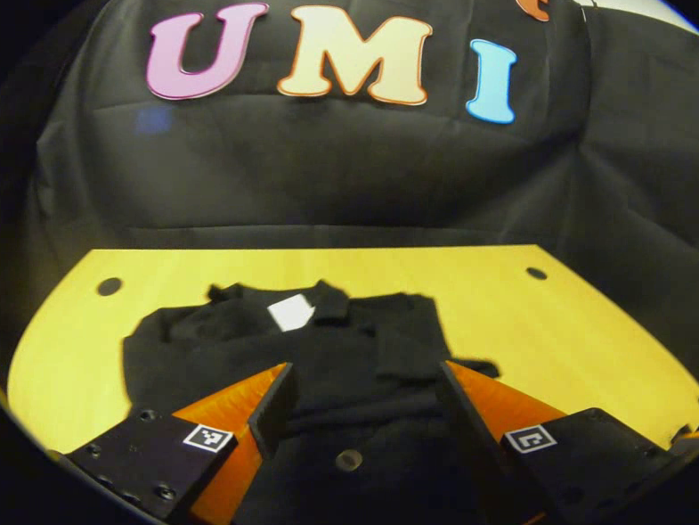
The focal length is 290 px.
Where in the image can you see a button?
(349, 460)

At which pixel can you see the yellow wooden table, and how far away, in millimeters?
[558, 324], 331 millimeters

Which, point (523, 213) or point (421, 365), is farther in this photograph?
point (523, 213)

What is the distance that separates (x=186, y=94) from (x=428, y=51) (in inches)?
21.59

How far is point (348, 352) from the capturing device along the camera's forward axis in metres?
0.286

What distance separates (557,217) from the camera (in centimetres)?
72.4

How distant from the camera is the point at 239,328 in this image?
0.298 m

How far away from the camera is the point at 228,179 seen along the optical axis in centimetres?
53.4

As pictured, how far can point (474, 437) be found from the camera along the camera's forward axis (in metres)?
0.077

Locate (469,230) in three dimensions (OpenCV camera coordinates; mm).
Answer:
(328, -98, 717)

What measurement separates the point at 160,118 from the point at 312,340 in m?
0.591

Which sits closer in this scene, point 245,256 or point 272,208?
point 245,256

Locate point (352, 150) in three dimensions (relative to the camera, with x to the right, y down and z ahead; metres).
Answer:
(0.002, -0.269, 0.555)

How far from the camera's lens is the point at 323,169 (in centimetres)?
56.4

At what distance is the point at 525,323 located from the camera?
334 millimetres

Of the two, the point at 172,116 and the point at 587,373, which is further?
the point at 172,116

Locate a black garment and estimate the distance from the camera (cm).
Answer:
(335,352), 28.5 cm

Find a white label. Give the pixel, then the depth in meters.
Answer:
(291, 311), 0.346 meters

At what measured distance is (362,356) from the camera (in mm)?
282

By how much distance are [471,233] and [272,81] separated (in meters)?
0.657

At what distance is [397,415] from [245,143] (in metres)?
0.575
